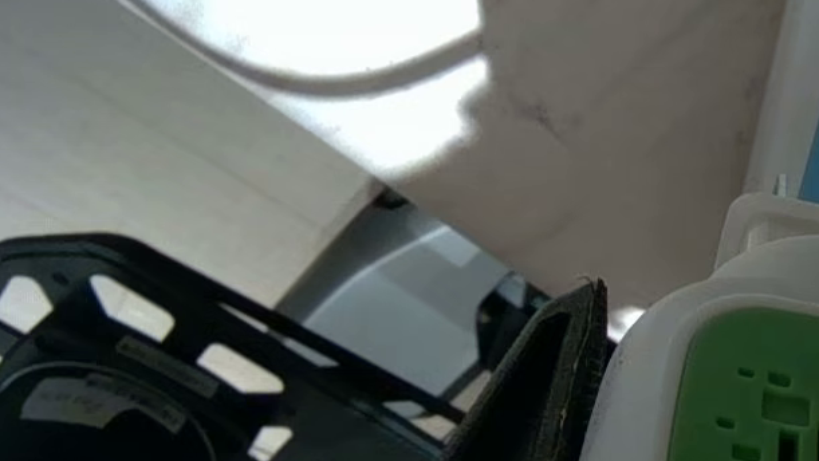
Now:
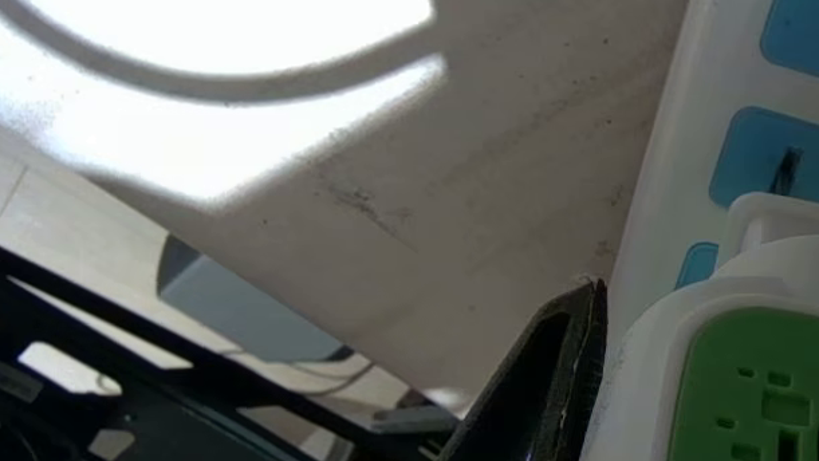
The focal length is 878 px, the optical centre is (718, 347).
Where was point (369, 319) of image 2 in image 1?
[532, 233]
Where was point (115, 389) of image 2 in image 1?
[278, 386]
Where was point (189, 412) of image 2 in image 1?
[342, 405]
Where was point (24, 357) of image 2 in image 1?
[203, 359]
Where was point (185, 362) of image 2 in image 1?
[334, 361]
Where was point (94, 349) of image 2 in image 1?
[260, 348]
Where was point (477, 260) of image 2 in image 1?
[634, 158]
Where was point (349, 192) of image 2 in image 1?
[530, 105]
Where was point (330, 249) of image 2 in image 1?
[514, 158]
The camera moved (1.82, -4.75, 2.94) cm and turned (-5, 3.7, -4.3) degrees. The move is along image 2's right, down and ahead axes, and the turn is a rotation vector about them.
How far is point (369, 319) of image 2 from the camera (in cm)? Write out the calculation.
Same point in image 1: (532, 233)
Lens distortion: small
Corrected for the turn = (532, 233) rotated by (5, -3.7, 4.3) degrees = (481, 135)
Disparity in y = 135 - 319 = -184 px
Pixels from centre = 135 - 347 = -212 px
Depth = (focal length * move down - pixels from centre * move ahead) / disparity = (878 * (-4.75) - (-212) * 2.94) / (-184) = (-4170.5 - (-623.28)) / (-184) = -3547.22 / (-184) = 19.3 cm
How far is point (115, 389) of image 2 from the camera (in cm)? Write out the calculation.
Same point in image 1: (278, 386)
Lens distortion: small
Corrected for the turn = (278, 386) rotated by (5, -3.7, 4.3) degrees = (205, 273)
Disparity in y = 273 - 389 = -116 px
Pixels from centre = 273 - 347 = -74 px
Depth = (focal length * move down - pixels from centre * move ahead) / disparity = (878 * (-4.75) - (-74) * 2.94) / (-116) = (-4170.5 - (-217.56)) / (-116) = -3952.94 / (-116) = 34.1 cm
